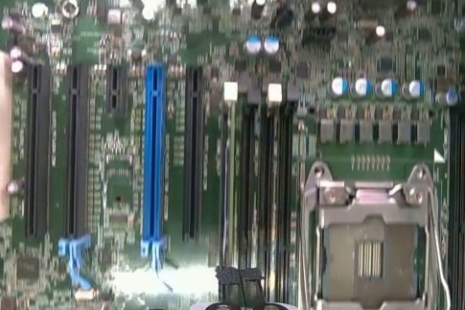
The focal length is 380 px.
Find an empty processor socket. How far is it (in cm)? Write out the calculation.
Location: (366, 254)
Edges: (311, 249), (437, 253)
Size in pixels = √((437 − 311)² + (253 − 249)²) = 126 px
Actual size ≈ 7.0 cm
Depth = focal length × actual size ÷ size in pixels = 380 × 7.0 ÷ 126 = 21.1 cm
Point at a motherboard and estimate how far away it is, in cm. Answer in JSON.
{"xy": [117, 193], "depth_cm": 20.3}
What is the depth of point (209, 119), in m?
0.204
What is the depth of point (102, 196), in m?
0.203
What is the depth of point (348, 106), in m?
0.206
